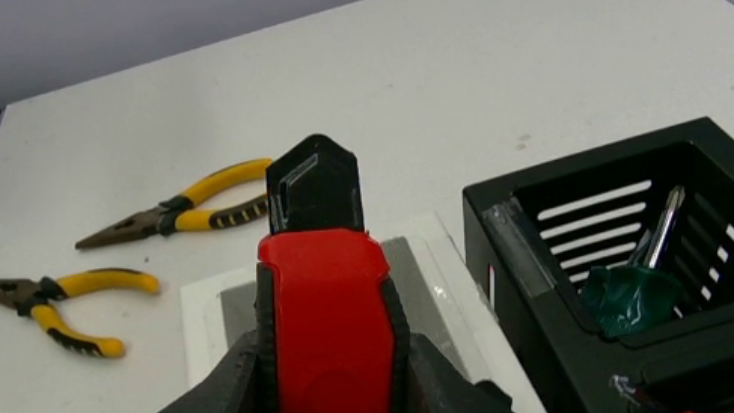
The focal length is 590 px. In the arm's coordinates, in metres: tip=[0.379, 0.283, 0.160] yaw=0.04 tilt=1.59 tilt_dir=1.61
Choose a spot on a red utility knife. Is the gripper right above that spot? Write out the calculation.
Red utility knife: pixel (321, 296)
Spot straight below the gripper: (331, 347)
Gap right in the picture ≈ 0.004 m
Gap up in the picture ≈ -0.007 m (measured in the arm's xy plane; from this camera angle, the point appears above the landing spot)
Picture right, in the arm's axes = (cos(yaw), sin(yaw)) = (cos(0.04), sin(0.04)) = (0.999, 0.040)
Picture up, in the arm's axes = (-sin(yaw), cos(yaw)) = (-0.040, 0.999)
Move = gap right × picture right + gap up × picture up = 0.004 × (0.999, 0.040) + (-0.007) × (-0.040, 0.999) = (0.004, -0.007) m
Target = tip + move = (0.379, 0.283) + (0.004, -0.007) = (0.383, 0.276) m
Distance to move = √(0.004² + (-0.007)²) = 0.008 m
Lined up (within 0.02 m)? 0.008 < 0.02, so yes
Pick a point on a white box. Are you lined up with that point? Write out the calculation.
White box: pixel (211, 320)
Spot straight below the gripper: (331, 347)
Gap right in the picture ≈ -0.052 m
Gap up in the picture ≈ 0.046 m
Picture right, in the arm's axes = (cos(yaw), sin(yaw)) = (cos(0.04), sin(0.04)) = (0.999, 0.040)
Picture up, in the arm's axes = (-sin(yaw), cos(yaw)) = (-0.040, 0.999)
Move = gap right × picture right + gap up × picture up = -0.052 × (0.999, 0.040) + 0.046 × (-0.040, 0.999) = (-0.054, 0.044) m
Target = tip + move = (0.379, 0.283) + (-0.054, 0.044) = (0.325, 0.327) m
Distance to move = √((-0.054)² + 0.044²) = 0.070 m
Lined up (within 0.02 m)? 0.070 ≥ 0.02, so no
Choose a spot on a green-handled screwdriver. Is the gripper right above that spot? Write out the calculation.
Green-handled screwdriver: pixel (635, 293)
Spot straight below the gripper: (331, 347)
Gap right in the picture ≈ 0.108 m
Gap up in the picture ≈ 0.063 m
Picture right, in the arm's axes = (cos(yaw), sin(yaw)) = (cos(0.04), sin(0.04)) = (0.999, 0.040)
Picture up, in the arm's axes = (-sin(yaw), cos(yaw)) = (-0.040, 0.999)
Move = gap right × picture right + gap up × picture up = 0.108 × (0.999, 0.040) + 0.063 × (-0.040, 0.999) = (0.105, 0.067) m
Target = tip + move = (0.379, 0.283) + (0.105, 0.067) = (0.484, 0.350) m
Distance to move = √(0.105² + 0.067²) = 0.125 m
Lined up (within 0.02 m)? 0.125 ≥ 0.02, so no
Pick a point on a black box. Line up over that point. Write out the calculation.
Black box: pixel (694, 211)
Spot straight below the gripper: (331, 347)
Gap right in the picture ≈ 0.139 m
Gap up in the picture ≈ 0.092 m
Picture right, in the arm's axes = (cos(yaw), sin(yaw)) = (cos(0.04), sin(0.04)) = (0.999, 0.040)
Picture up, in the arm's axes = (-sin(yaw), cos(yaw)) = (-0.040, 0.999)
Move = gap right × picture right + gap up × picture up = 0.139 × (0.999, 0.040) + 0.092 × (-0.040, 0.999) = (0.135, 0.097) m
Target = tip + move = (0.379, 0.283) + (0.135, 0.097) = (0.514, 0.380) m
Distance to move = √(0.135² + 0.097²) = 0.166 m
Already lined up (within 0.02 m)? 0.166 ≥ 0.02, so no
